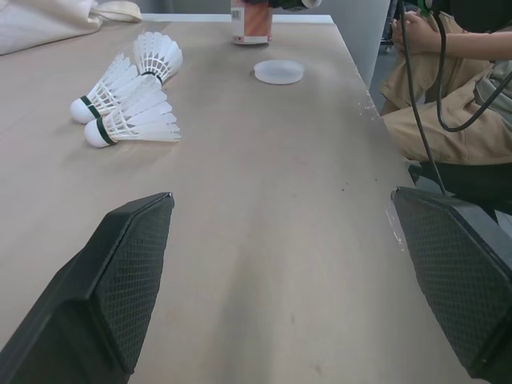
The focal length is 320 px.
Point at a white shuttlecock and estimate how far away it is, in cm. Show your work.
Pixel: (120, 80)
Edges: (78, 122), (132, 65)
Apparent size = sqrt((132 - 78)^2 + (122 - 65)^2) = 79 px
Actual size ≈ 7.6 cm
Depth = focal length * actual size / apparent size = 320 * 7.6 / 79 = 30.8 cm
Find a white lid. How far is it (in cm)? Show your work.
Pixel: (282, 72)
Edges: (255, 72), (303, 72)
Apparent size = 303 - 255 = 48 px
Actual size ≈ 6.3 cm
Depth = focal length * actual size / apparent size = 320 * 6.3 / 48 = 42.0 cm
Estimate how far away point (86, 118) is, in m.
0.302
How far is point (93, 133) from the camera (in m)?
0.267
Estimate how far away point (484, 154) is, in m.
0.803
